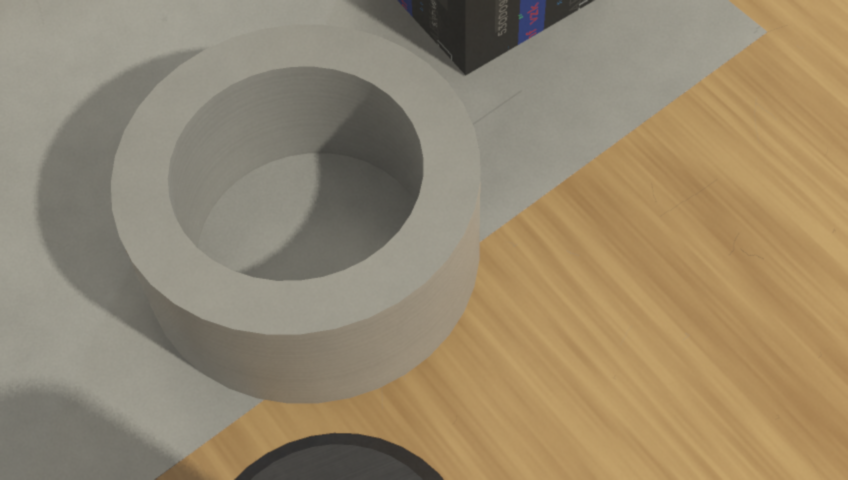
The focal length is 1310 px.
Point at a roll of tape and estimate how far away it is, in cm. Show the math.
Position in the image: (264, 123)
Edge pixels: (295, 25), (295, 402)
Apparent size = 402 − 25 = 377 px
Real size ≈ 11.9 cm
Distance = focal length × real size / apparent size = 1310 × 11.9 / 377 = 41.4 cm
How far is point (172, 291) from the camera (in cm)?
36.7
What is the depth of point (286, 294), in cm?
36.6
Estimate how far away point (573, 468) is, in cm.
38.8
